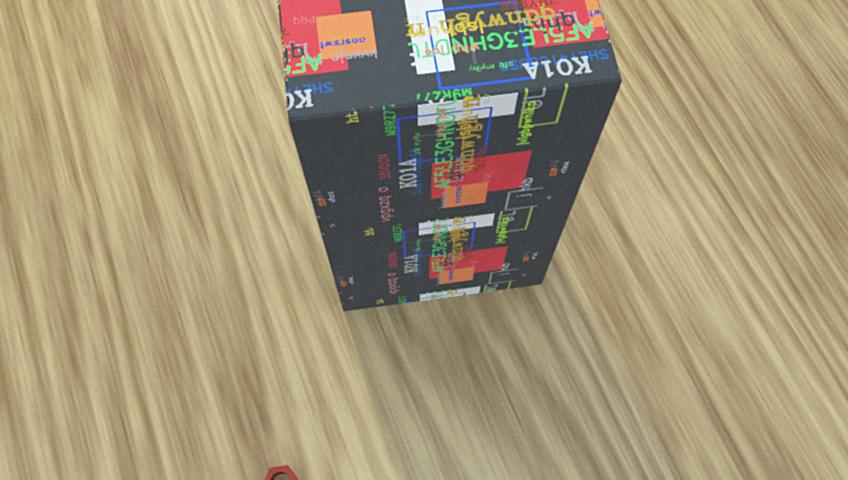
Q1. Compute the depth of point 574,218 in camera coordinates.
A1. 38.9 cm

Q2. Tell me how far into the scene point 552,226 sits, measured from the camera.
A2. 31.2 cm

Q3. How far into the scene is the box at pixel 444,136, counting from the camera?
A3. 23.7 cm

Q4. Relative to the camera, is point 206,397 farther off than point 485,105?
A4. Yes

